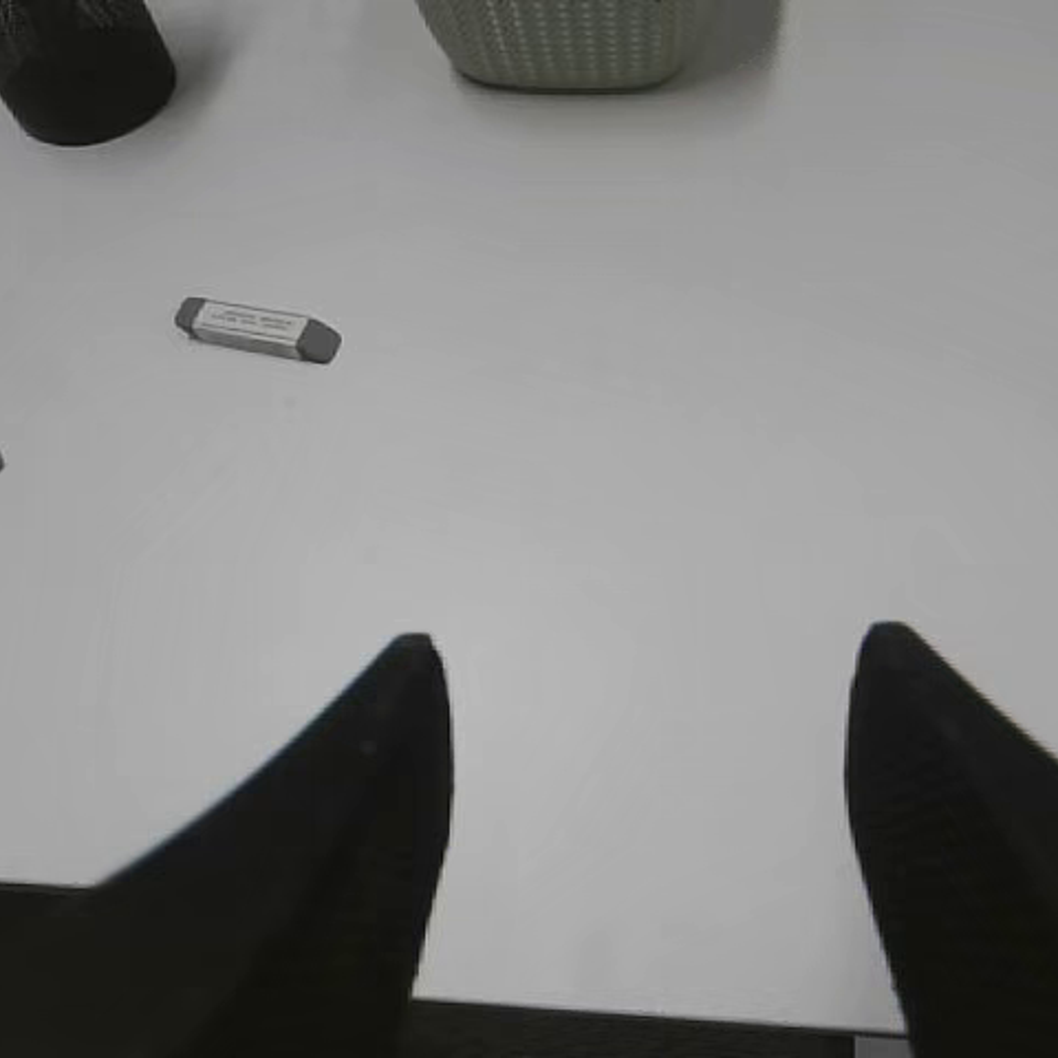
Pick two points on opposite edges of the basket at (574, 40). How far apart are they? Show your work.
Real size ≈ 11.8 cm
Edges: (439, 47), (693, 47)
Size in pixels = 693 - 439 = 254 px
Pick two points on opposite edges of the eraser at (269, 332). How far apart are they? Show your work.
Real size ≈ 6.7 cm
Edges: (175, 317), (340, 344)
Size in pixels = √((340 - 175)² + (344 - 317)²) = 167 px
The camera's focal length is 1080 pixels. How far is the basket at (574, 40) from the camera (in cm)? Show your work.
Depth = focal length × real size / size in pixels = 1080 × 11.8 / 254 = 50.2 cm
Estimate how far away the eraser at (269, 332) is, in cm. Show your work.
Depth = focal length × real size / size in pixels = 1080 × 6.7 / 167 = 43.3 cm
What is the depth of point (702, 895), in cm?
33.2
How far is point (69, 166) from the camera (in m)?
0.506
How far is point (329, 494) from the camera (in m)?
0.410
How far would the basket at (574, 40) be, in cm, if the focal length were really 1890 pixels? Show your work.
Depth = focal length × real size / size in pixels = 1890 × 11.8 / 254 = 87.8 cm
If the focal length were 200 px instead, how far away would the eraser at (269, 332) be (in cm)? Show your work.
Depth = focal length × real size / size in pixels = 200 × 6.7 / 167 = 8.0 cm
